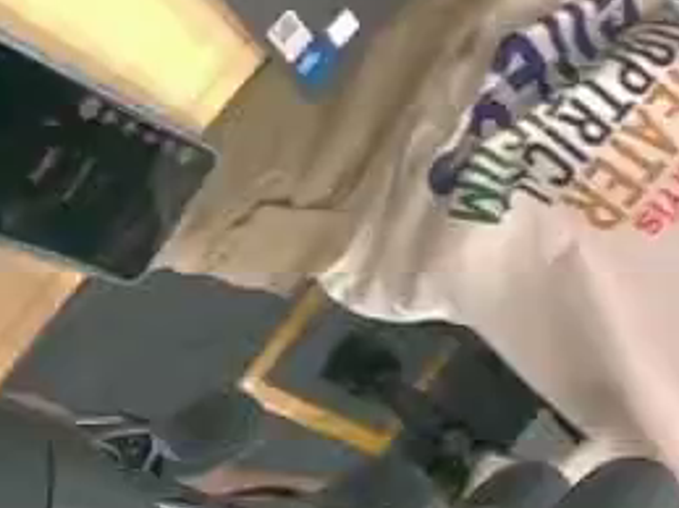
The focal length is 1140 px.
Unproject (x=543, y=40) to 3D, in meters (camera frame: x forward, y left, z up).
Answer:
(0.811, -0.149, 0.155)

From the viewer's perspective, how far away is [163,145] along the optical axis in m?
0.502

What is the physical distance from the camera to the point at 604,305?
716mm

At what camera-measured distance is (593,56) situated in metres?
0.817

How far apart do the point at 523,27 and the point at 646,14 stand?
0.392 feet

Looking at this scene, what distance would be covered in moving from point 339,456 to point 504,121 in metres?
1.723

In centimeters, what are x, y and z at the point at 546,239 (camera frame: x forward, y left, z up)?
(75.4, -14.0, 1.0)

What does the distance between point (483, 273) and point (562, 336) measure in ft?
0.243

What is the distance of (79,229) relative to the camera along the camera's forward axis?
1.622 feet

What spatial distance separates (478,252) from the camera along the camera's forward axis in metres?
0.782

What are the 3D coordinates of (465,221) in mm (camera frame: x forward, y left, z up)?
(790, -89, 23)

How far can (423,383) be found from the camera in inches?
95.96

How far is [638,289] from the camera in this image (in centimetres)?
70.8

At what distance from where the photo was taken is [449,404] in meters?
2.445

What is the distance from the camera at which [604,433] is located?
0.709 m
